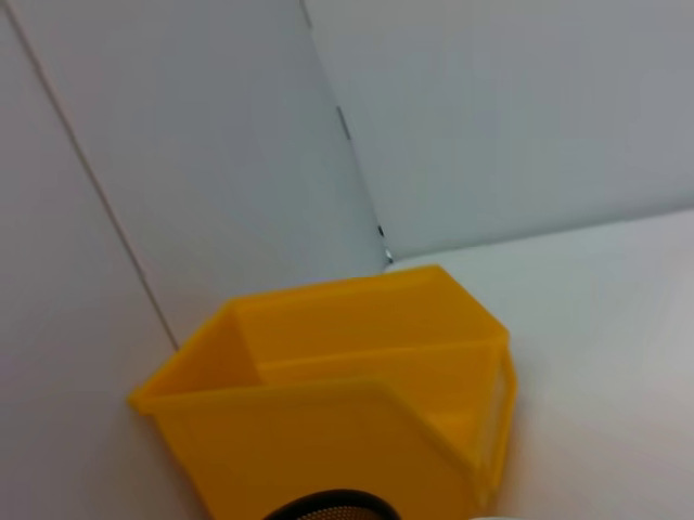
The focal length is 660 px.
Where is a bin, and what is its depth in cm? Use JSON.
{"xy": [326, 424], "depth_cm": 37.7}
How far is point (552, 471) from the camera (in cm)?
41.6
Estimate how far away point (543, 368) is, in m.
0.519
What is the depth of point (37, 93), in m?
0.405
